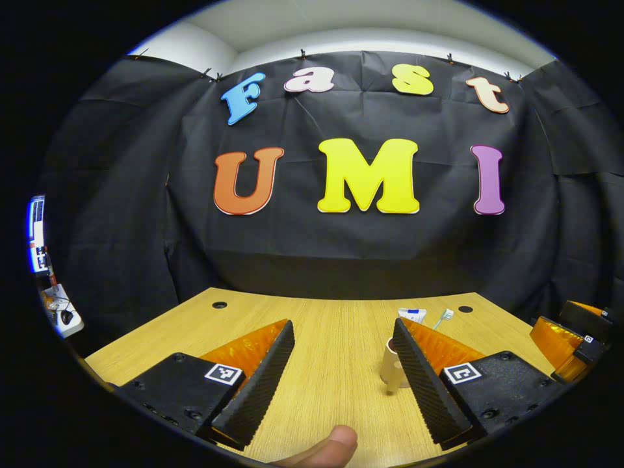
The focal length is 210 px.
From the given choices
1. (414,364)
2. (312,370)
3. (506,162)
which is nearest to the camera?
(414,364)

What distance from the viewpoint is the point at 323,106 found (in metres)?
0.529

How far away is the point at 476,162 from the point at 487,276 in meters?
0.425

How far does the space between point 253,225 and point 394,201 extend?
39.1cm

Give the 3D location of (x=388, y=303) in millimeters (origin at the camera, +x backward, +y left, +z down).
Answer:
(-535, -214, 229)

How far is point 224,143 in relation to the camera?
58.0 centimetres

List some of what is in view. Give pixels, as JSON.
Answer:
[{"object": "toothpaste", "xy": [412, 316]}, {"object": "cup", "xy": [390, 370]}]

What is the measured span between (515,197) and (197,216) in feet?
3.382

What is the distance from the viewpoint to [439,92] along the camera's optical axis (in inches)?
18.42

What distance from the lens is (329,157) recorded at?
0.535 m

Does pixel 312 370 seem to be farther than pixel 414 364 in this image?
Yes

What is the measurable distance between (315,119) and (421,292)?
65.9 cm

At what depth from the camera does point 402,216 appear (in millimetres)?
512

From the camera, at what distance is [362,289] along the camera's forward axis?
55.2 cm

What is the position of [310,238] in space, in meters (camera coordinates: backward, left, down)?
(-0.550, 0.005, 0.015)

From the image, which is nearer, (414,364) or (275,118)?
(414,364)

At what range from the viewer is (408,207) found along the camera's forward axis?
1.660ft

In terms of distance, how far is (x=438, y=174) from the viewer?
1.579 feet
